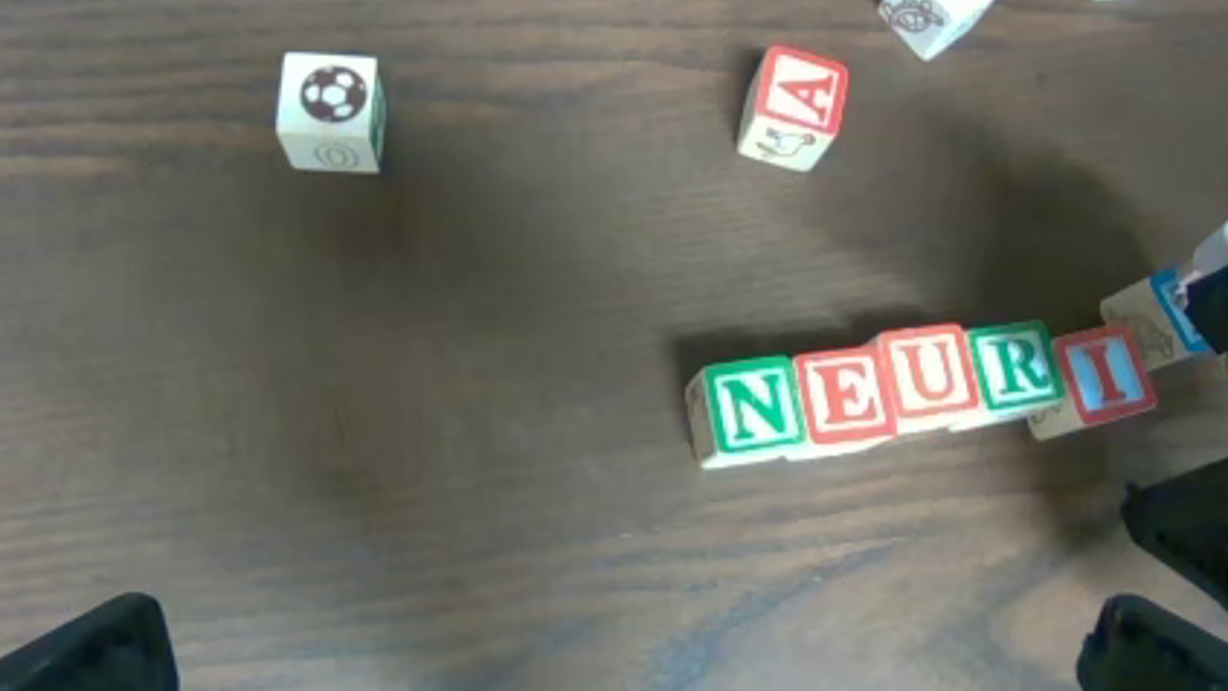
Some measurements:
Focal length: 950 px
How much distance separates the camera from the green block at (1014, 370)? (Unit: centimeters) 31.0
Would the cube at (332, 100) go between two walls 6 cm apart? Yes
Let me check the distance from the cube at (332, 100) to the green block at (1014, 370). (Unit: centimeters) 24.1
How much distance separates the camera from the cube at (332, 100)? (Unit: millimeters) 308
